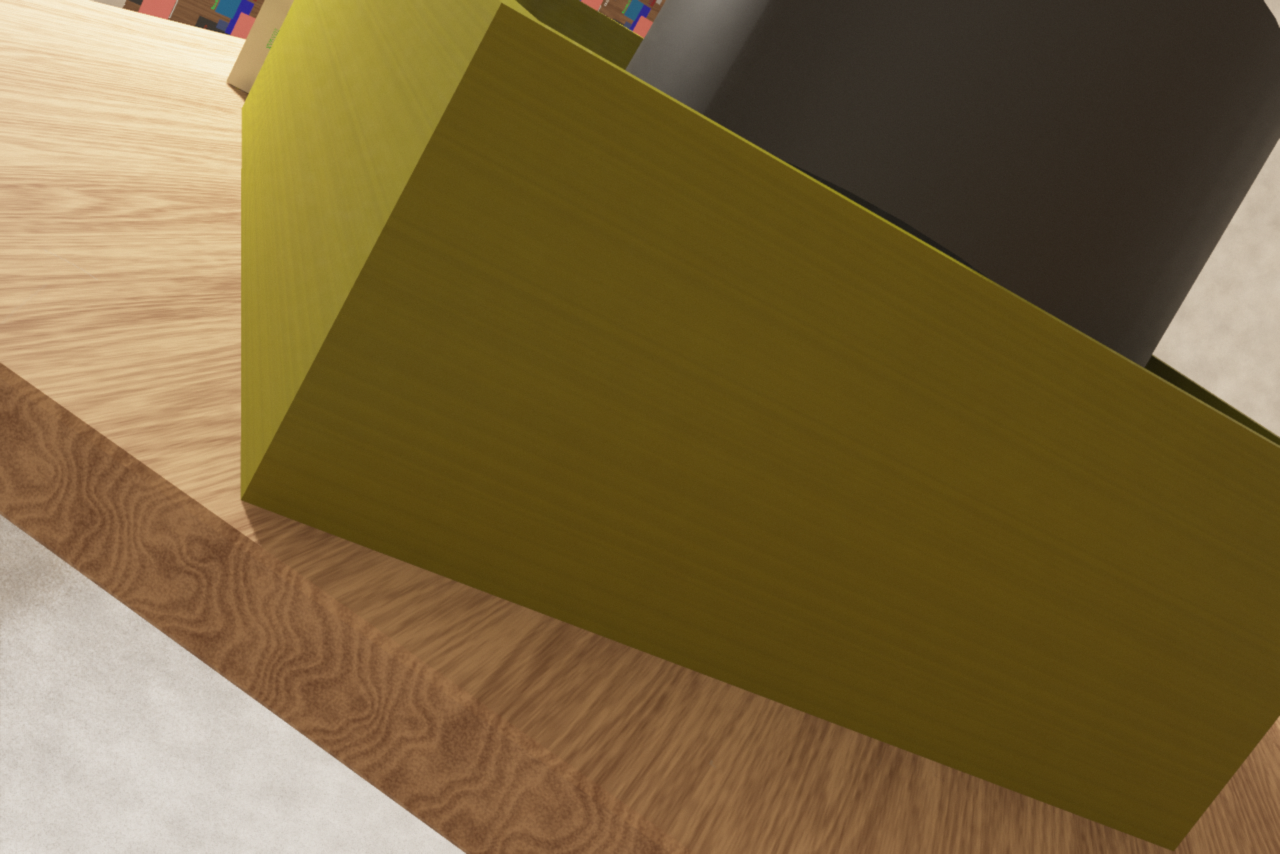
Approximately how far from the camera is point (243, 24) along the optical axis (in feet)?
10.807

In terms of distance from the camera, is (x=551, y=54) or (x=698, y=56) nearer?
(x=551, y=54)

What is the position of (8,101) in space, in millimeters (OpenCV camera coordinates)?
(-212, -110, 479)

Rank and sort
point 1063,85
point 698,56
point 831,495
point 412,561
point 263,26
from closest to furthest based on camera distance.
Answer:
point 412,561
point 831,495
point 1063,85
point 698,56
point 263,26

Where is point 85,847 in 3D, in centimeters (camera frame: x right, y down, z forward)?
(-55.7, 42.2, 143.0)

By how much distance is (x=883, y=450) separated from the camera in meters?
0.347

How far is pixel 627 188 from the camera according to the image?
30.3 centimetres

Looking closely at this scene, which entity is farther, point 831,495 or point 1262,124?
point 1262,124

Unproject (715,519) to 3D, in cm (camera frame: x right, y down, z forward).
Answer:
(1.8, 2.2, 34.3)

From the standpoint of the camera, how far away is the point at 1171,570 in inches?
15.20

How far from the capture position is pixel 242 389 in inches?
14.31

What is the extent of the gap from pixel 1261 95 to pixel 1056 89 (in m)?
0.079

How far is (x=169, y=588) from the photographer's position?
0.302 metres

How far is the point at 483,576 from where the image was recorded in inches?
13.14

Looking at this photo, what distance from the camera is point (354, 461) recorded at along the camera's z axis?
1.029 feet

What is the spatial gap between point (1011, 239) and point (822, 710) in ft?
0.443

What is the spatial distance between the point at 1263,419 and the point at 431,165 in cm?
290.4

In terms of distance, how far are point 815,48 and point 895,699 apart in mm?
178

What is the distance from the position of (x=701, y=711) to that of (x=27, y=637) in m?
1.539

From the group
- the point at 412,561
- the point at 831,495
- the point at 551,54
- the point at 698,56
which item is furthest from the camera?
the point at 698,56

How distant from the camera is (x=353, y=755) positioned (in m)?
0.295

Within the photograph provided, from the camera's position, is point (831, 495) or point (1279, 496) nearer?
point (831, 495)
